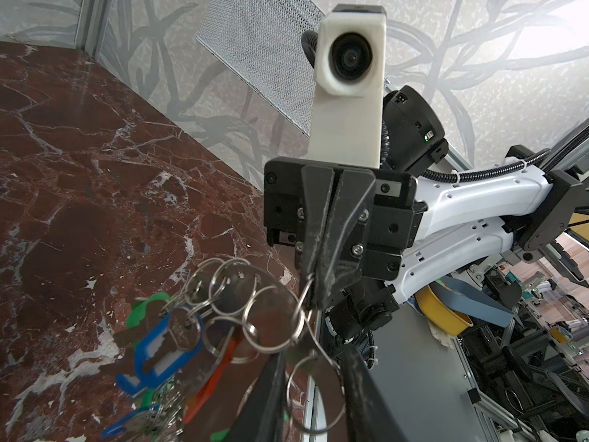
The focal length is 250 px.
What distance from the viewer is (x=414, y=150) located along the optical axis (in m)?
0.22

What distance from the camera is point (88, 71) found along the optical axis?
1.830ft

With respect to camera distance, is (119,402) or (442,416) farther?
(442,416)

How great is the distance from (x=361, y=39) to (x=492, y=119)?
2.059 ft

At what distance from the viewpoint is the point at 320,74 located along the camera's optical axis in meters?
0.13

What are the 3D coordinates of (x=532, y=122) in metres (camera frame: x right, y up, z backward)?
(0.559, 0.216, -0.535)

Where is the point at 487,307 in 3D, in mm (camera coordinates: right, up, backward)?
(524, -220, -630)

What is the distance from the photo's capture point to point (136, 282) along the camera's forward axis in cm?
33.5

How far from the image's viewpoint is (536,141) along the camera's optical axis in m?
0.55

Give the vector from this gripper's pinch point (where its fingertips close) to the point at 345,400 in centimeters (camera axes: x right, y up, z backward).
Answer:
(1.1, -1.0, 0.5)

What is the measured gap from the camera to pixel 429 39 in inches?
20.05

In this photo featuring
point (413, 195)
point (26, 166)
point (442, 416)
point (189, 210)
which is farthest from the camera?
point (442, 416)

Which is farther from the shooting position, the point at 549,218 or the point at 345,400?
the point at 549,218

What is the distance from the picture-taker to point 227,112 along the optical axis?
66.0cm

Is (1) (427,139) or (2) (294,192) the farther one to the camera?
(1) (427,139)

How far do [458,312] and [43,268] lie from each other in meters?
0.87

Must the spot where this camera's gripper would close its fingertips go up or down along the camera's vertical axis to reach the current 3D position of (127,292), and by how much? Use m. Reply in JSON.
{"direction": "down", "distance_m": 0.031}

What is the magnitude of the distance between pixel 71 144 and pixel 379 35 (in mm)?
485

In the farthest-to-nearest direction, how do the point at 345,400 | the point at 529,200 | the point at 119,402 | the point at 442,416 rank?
1. the point at 442,416
2. the point at 529,200
3. the point at 119,402
4. the point at 345,400

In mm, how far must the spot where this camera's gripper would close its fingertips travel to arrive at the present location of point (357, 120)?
121

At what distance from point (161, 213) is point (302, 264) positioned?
394 mm

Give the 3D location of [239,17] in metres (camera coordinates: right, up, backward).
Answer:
(-0.117, 0.414, -0.549)

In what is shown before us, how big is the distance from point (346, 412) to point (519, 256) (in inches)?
16.54

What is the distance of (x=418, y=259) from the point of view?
15.05 inches

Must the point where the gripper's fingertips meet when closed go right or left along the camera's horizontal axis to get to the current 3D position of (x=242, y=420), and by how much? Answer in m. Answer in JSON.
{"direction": "left", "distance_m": 0.020}

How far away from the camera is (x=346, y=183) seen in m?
0.14

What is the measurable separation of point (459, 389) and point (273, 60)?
894 mm
